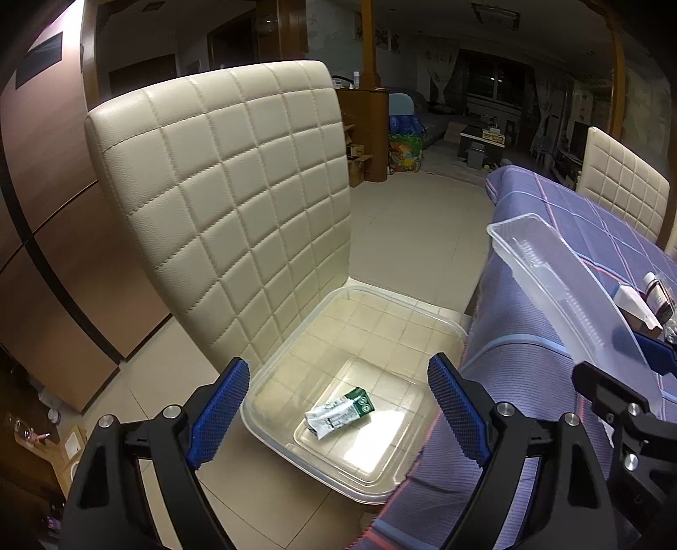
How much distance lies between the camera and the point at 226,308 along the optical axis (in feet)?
1.024

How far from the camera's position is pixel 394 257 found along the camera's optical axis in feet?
4.729

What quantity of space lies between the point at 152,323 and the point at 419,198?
6.745ft

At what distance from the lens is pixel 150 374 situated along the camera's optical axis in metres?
0.916

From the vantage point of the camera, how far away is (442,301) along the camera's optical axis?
119.7 cm

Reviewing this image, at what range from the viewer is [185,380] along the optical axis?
915 mm

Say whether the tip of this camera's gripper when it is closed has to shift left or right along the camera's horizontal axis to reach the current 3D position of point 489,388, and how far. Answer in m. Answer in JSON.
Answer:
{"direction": "right", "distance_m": 0.105}

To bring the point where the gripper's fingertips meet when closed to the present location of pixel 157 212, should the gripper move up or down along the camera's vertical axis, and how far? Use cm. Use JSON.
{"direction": "up", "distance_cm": 10.5}

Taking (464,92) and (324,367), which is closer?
(324,367)

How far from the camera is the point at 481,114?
410.3 cm

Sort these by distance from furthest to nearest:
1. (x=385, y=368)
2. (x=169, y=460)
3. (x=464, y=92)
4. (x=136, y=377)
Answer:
(x=464, y=92) > (x=136, y=377) > (x=385, y=368) > (x=169, y=460)

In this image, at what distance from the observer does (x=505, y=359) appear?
155 millimetres

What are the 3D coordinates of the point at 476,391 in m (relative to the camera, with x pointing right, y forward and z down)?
(0.050, 0.079, 0.038)

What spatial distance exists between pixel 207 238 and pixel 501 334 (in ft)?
0.997

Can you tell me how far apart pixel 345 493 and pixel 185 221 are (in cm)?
31.9

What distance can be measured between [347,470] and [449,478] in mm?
279

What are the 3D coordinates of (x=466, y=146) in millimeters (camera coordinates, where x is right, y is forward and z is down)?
(1596, 2628, -1764)

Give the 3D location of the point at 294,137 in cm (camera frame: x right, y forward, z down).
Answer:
(-6.4, 33.2, -22.0)

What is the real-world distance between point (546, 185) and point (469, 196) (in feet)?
6.230

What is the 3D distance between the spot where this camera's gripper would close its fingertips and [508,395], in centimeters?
11.6

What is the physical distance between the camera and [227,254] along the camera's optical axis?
295 mm

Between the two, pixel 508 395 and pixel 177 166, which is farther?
pixel 177 166

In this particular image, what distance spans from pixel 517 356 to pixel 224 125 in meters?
0.363

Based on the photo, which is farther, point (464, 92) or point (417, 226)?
point (464, 92)

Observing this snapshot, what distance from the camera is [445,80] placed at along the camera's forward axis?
3874 millimetres

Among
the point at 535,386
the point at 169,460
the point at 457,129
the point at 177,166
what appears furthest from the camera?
the point at 457,129

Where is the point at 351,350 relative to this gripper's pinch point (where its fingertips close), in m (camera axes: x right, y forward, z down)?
(0.025, 0.363, 0.087)
